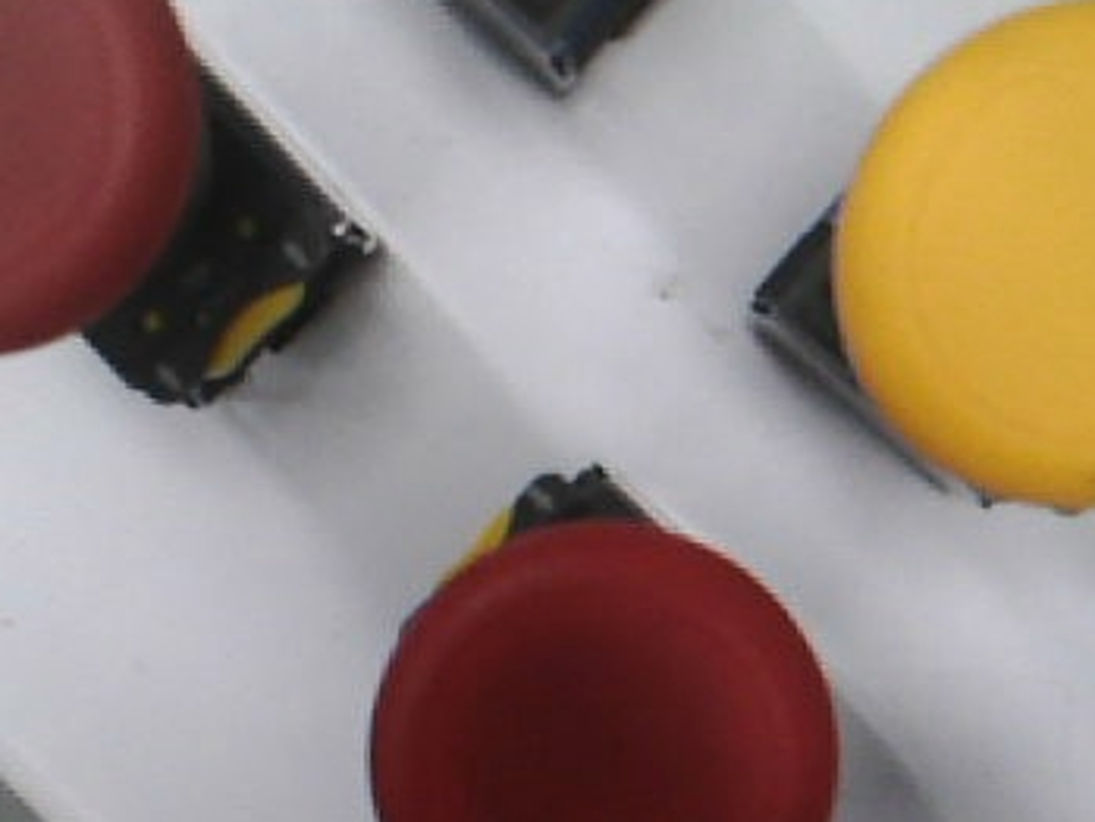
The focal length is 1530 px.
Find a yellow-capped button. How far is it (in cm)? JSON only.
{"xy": [1087, 258], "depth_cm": 11.7}
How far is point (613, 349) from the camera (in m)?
0.19
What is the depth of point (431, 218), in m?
0.19
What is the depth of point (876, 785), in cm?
19.8
